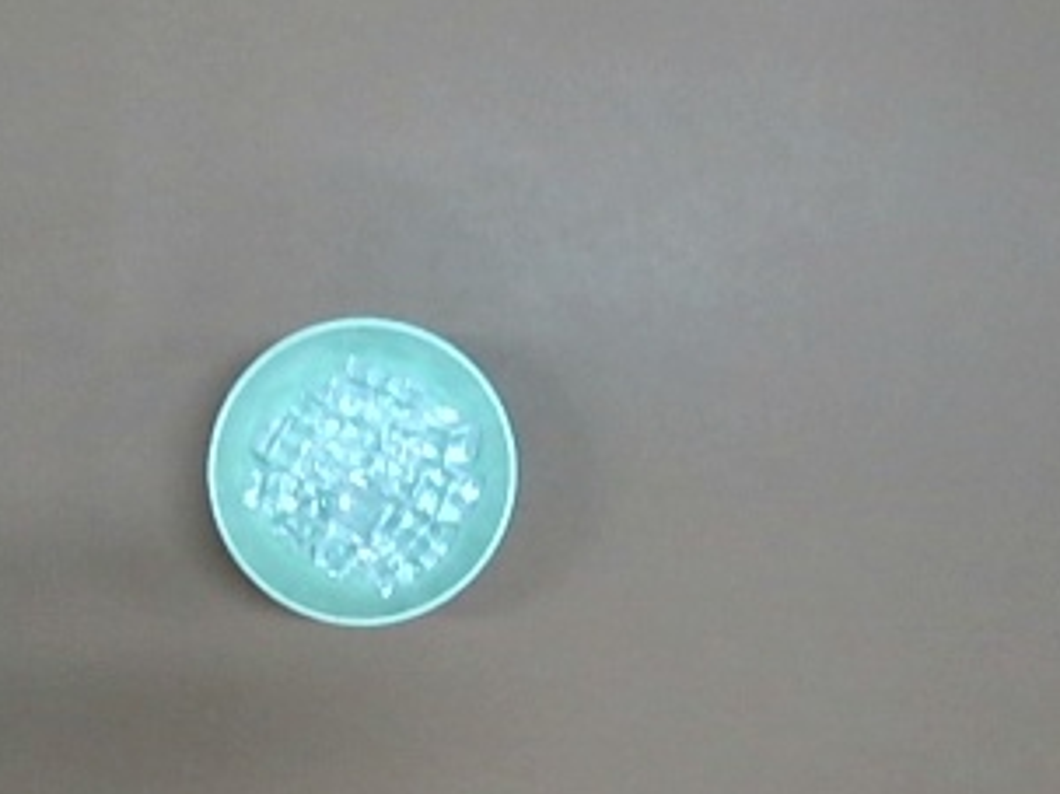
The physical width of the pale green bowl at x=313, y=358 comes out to 13.9 centimeters.
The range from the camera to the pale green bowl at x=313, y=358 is 62.2 centimeters.
